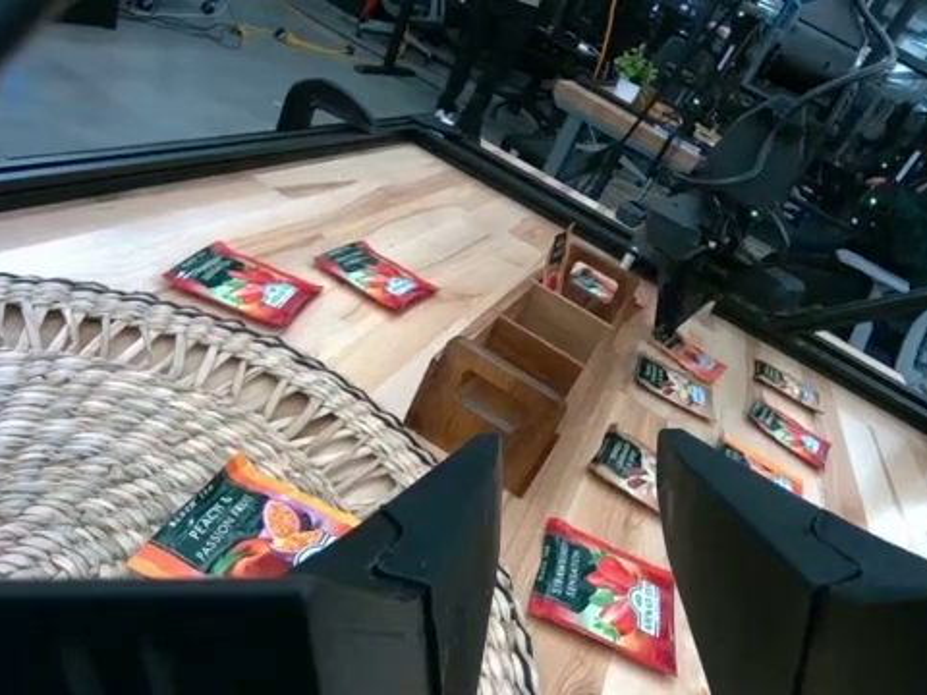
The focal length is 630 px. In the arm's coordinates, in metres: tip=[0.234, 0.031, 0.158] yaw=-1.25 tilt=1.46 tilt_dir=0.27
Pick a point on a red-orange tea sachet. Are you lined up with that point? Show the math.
Red-orange tea sachet: at (221, 277)
Going straight down, the gripper lands: below the picture
Gap right in the picture ≈ -0.151 m
Gap up in the picture ≈ 0.269 m
Picture right, in the arm's axes = (cos(yaw), sin(yaw)) = (cos(-1.25), sin(-1.25)) = (0.315, -0.949)
Picture up, in the arm's axes = (-sin(yaw), cos(yaw)) = (0.949, 0.315)
Move = gap right * picture right + gap up * picture up = -0.151 * (0.315, -0.949) + 0.269 * (0.949, 0.315) = (0.208, 0.228) m
New position = tip + move = (0.234, 0.031) + (0.208, 0.228) = (0.442, 0.259) m
Distance to move = sqrt(0.208^2 + 0.228^2) = 0.309 m
Lined up (within 0.02 m)? 0.309 >= 0.02, so no
